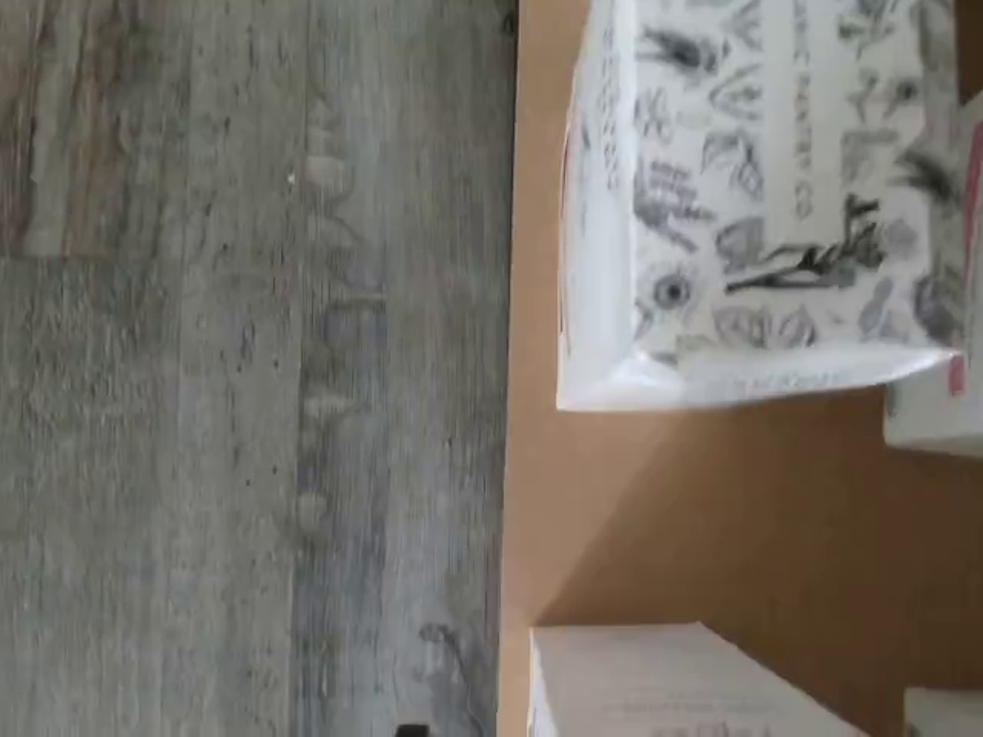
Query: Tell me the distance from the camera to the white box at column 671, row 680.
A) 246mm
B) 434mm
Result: A) 246mm
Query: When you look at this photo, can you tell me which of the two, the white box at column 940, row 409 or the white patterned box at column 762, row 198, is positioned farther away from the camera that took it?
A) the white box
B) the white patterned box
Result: A) the white box
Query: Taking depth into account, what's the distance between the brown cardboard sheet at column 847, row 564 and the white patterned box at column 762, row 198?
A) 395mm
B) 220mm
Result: B) 220mm
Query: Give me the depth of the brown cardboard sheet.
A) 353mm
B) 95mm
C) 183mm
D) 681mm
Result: A) 353mm
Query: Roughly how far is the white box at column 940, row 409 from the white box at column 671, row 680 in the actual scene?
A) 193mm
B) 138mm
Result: B) 138mm
